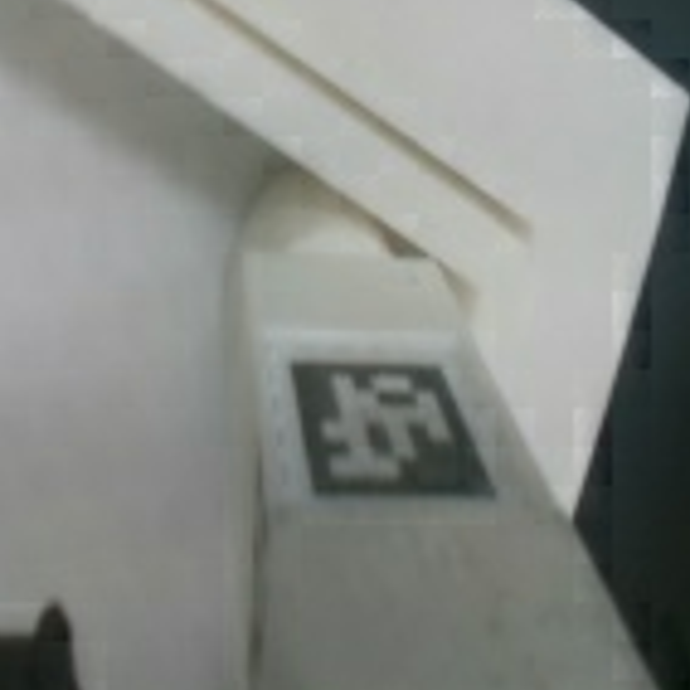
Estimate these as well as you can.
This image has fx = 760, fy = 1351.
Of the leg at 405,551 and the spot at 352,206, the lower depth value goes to the leg at 405,551.
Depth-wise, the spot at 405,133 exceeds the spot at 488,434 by 29 millimeters.
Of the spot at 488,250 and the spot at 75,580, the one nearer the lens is the spot at 488,250.
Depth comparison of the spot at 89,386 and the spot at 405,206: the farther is the spot at 89,386.
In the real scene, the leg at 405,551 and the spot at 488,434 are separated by 17 millimeters, point to point.
